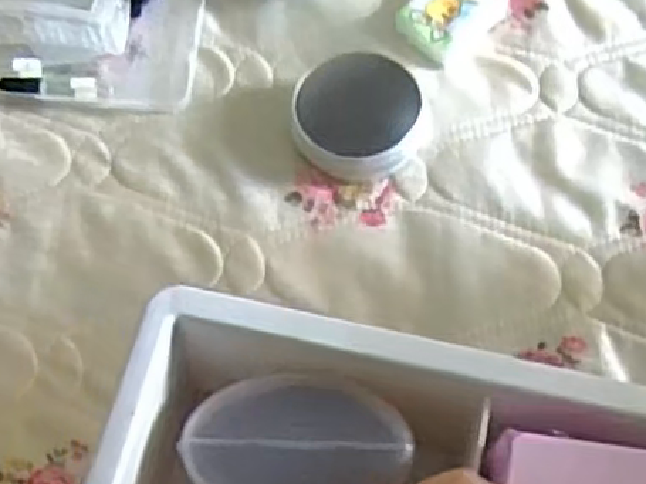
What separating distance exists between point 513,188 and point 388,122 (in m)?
0.09

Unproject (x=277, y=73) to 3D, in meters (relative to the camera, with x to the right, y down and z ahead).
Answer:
(-0.031, -0.112, 0.654)

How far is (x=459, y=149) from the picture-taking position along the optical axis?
2.030ft

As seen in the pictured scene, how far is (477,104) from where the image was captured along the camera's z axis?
0.64 metres

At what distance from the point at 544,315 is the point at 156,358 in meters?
0.34

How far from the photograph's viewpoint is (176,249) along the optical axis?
1.893 ft

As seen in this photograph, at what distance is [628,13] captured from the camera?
673 millimetres

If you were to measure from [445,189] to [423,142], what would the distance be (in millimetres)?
37

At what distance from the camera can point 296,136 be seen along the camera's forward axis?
62.0 centimetres

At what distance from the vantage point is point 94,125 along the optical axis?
626 millimetres

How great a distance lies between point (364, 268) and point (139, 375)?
326mm

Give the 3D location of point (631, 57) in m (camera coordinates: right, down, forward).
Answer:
(0.205, -0.122, 0.654)

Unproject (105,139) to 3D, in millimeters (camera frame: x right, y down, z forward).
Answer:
(-140, -65, 621)

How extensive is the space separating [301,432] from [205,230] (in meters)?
0.33

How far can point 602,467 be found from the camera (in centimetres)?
24.4

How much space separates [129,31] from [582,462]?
50.1 cm

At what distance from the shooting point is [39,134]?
622mm

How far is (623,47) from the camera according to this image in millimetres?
659
